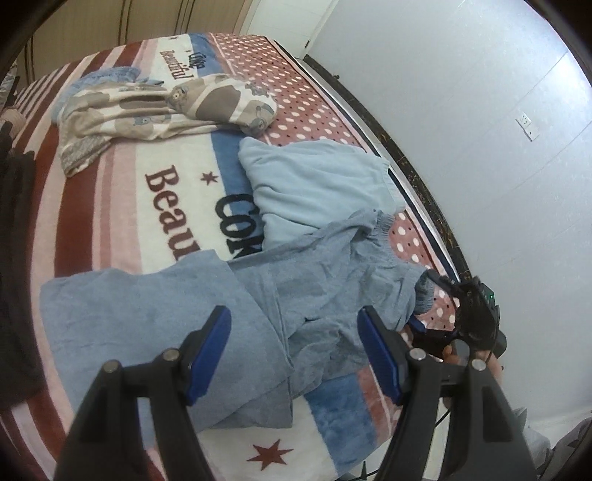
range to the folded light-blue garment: 33.7cm.
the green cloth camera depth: Not in this picture.
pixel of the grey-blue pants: 237,315
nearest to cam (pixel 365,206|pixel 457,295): Pixel 457,295.
